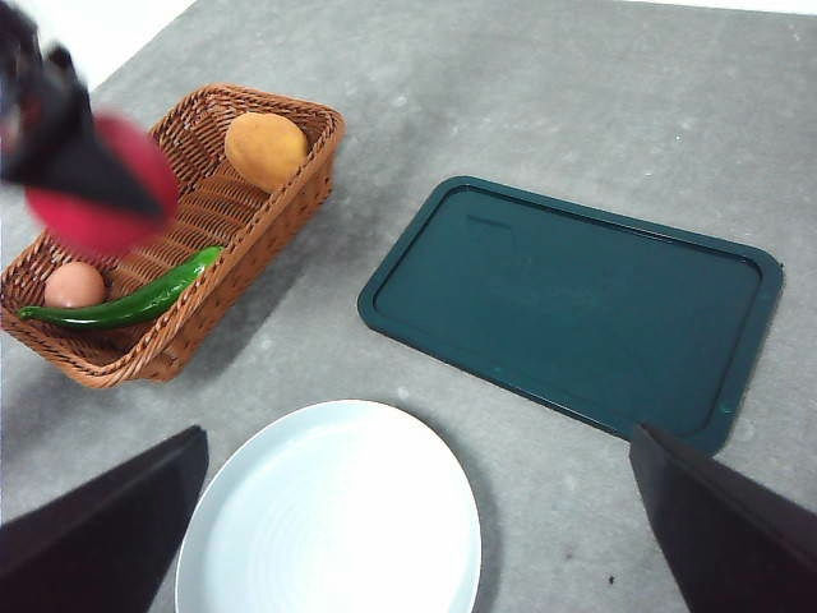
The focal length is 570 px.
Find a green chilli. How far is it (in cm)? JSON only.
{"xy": [128, 302], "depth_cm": 45.9}
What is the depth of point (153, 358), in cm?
39.6
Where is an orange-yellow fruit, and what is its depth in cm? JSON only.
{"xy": [266, 148], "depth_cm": 48.4}
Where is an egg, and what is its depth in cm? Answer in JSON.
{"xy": [74, 284], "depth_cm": 47.1}
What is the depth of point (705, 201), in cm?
43.2
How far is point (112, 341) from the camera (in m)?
0.474
